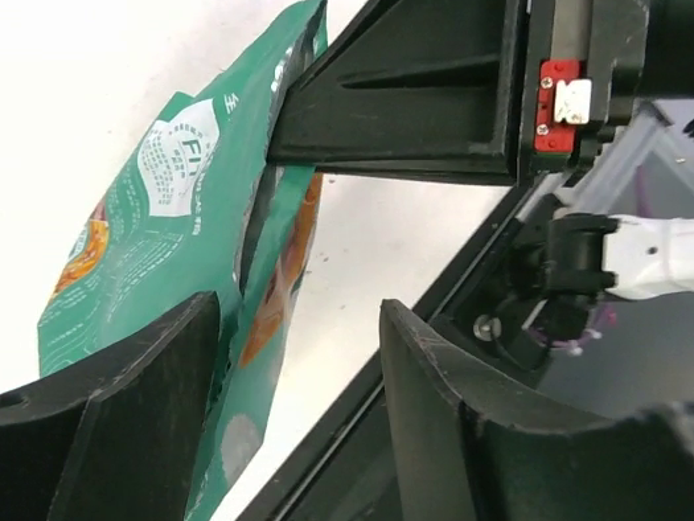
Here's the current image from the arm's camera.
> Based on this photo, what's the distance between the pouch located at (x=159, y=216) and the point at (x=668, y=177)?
0.70 meters
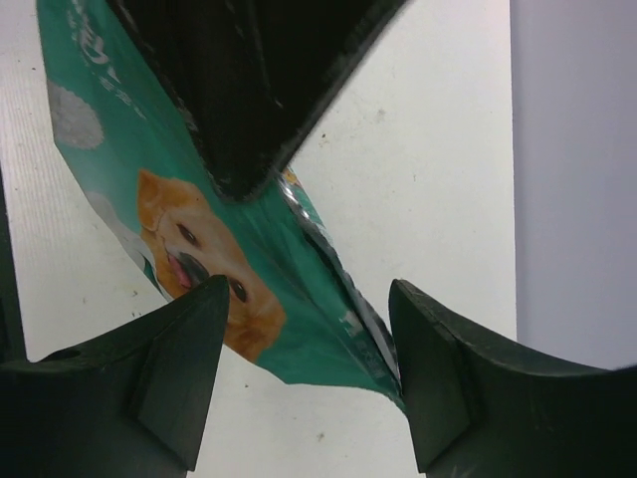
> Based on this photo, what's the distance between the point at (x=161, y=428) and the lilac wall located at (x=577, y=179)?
0.66 meters
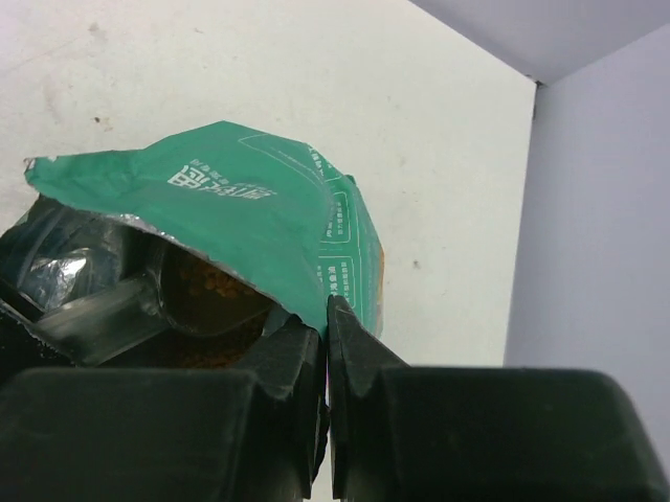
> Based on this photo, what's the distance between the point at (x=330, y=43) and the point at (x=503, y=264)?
0.40 meters
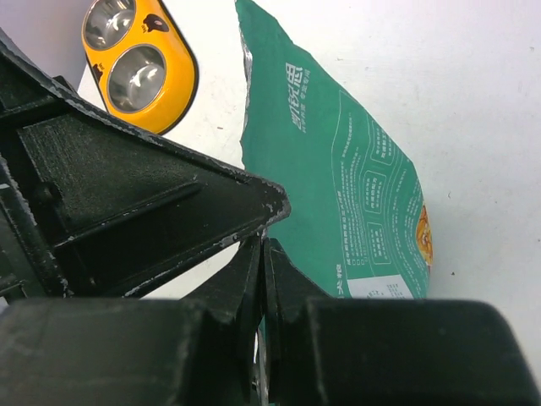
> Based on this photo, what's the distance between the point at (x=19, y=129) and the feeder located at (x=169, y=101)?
0.54 meters
